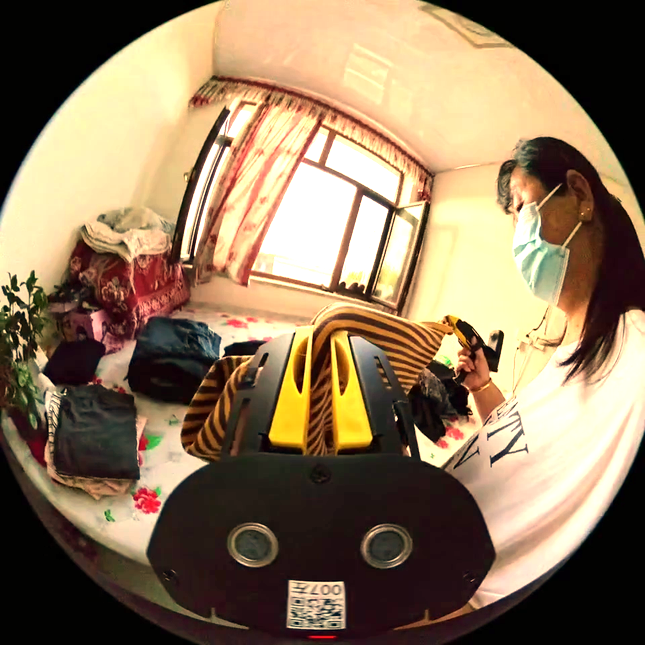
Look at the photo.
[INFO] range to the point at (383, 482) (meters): 0.04
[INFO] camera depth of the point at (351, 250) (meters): 2.76
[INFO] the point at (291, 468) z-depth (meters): 0.05
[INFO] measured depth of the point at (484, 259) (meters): 1.61
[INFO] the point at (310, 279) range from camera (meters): 2.67
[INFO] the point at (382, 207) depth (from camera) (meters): 2.63
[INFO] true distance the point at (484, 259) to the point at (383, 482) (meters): 2.50
